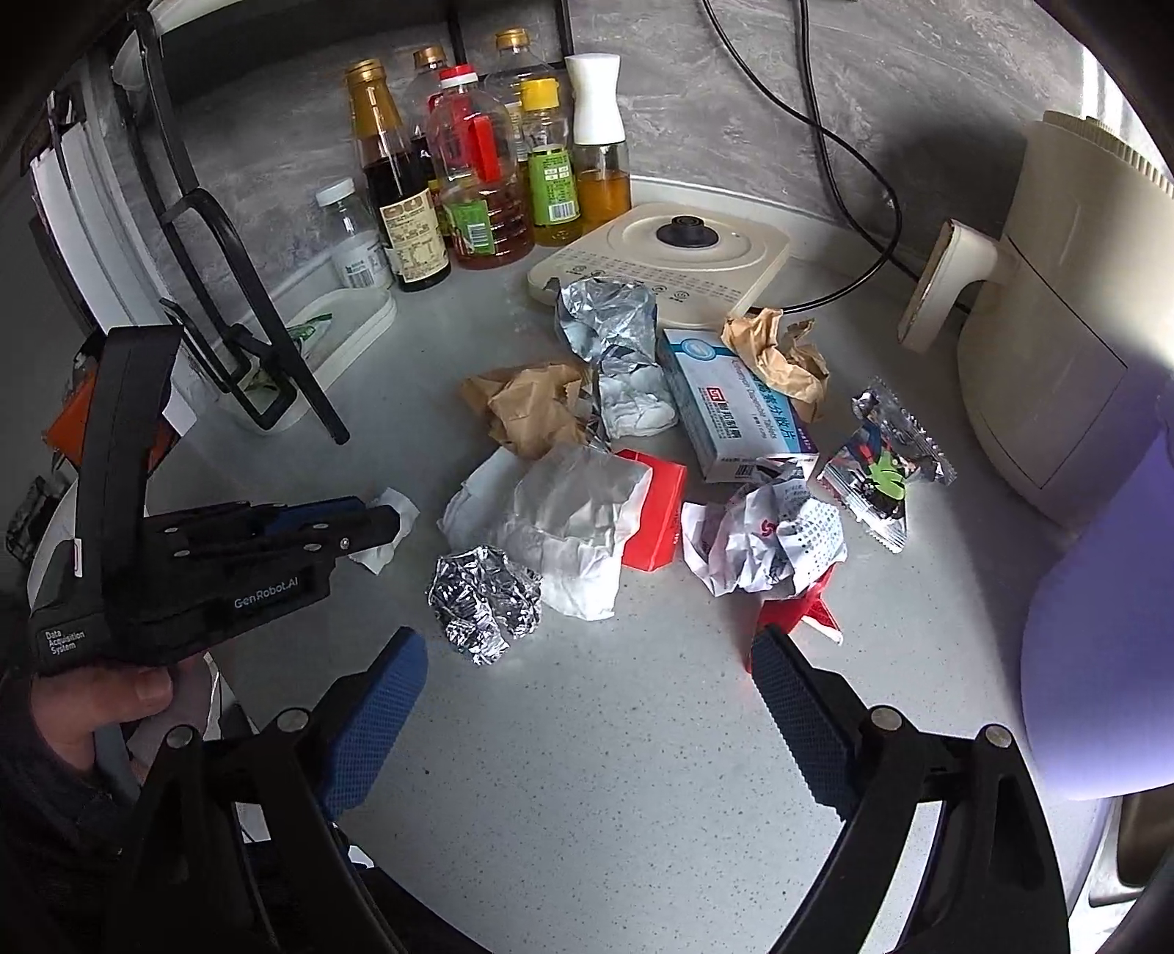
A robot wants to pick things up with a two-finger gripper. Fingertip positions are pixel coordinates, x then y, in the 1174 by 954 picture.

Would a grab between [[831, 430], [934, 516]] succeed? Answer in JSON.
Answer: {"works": true}

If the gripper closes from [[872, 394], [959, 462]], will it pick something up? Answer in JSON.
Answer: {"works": false, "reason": "misses"}

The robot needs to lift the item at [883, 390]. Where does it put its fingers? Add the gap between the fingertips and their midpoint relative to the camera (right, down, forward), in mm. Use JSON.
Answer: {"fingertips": [[841, 432], [936, 506]], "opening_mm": 70, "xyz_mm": [165, -19, 205]}

